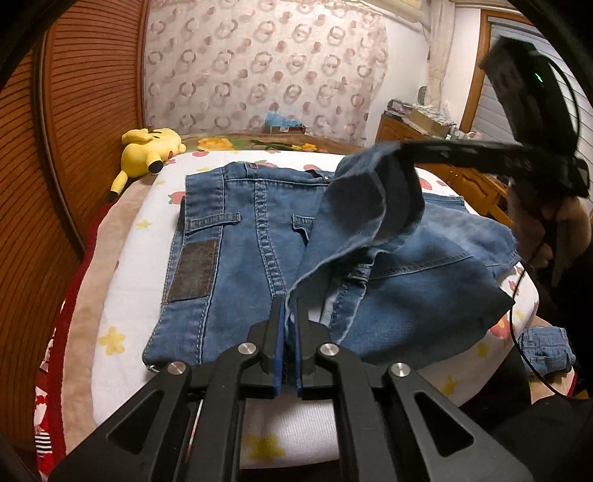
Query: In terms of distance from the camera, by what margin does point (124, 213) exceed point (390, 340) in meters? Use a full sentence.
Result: The depth gap between point (390, 340) and the farther point (124, 213) is 0.403 m.
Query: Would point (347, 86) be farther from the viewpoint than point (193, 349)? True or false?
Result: True.
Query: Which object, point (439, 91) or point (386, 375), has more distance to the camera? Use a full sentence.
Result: Of point (439, 91) and point (386, 375), the camera is farther from point (439, 91).
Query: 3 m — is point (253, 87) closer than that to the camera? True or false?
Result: True.
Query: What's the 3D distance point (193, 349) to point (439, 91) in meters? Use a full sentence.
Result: Point (439, 91) lies at a distance from point (193, 349) of about 2.449 m.
